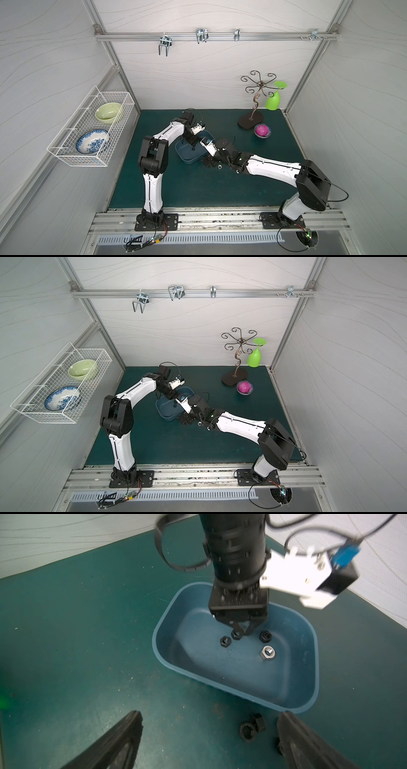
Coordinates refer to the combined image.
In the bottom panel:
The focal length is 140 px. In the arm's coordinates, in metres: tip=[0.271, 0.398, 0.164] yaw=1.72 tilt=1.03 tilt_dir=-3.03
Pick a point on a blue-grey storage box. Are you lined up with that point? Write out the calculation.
Blue-grey storage box: pixel (158, 646)
Going straight down, the gripper lands at: (200, 729)
Gap right in the image: about -0.071 m
Gap up in the image: about 0.101 m
Image right, in the arm's axes = (cos(yaw), sin(yaw)) = (cos(1.72), sin(1.72)) = (-0.149, 0.989)
Image up, in the arm's axes = (-sin(yaw), cos(yaw)) = (-0.989, -0.149)
Move = gap right * image right + gap up * image up = -0.071 * (-0.149, 0.989) + 0.101 * (-0.989, -0.149) = (-0.089, -0.085) m
Target = tip + move = (0.271, 0.398) + (-0.089, -0.085) = (0.182, 0.313) m
Length of the move = sqrt((-0.089)^2 + (-0.085)^2) = 0.123 m
Lined up (within 0.02 m)? 0.123 >= 0.02, so no
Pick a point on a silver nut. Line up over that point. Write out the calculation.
Silver nut: pixel (268, 652)
Going straight down, the gripper lands at: (200, 729)
Gap right in the image: about 0.128 m
Gap up in the image: about 0.121 m
Image right, in the arm's axes = (cos(yaw), sin(yaw)) = (cos(1.72), sin(1.72)) = (-0.149, 0.989)
Image up, in the arm's axes = (-sin(yaw), cos(yaw)) = (-0.989, -0.149)
Move = gap right * image right + gap up * image up = 0.128 * (-0.149, 0.989) + 0.121 * (-0.989, -0.149) = (-0.139, 0.109) m
Target = tip + move = (0.271, 0.398) + (-0.139, 0.109) = (0.132, 0.507) m
Length of the move = sqrt((-0.139)^2 + 0.109^2) = 0.177 m
Lined up to begin with (within 0.02 m)? 0.177 >= 0.02, so no
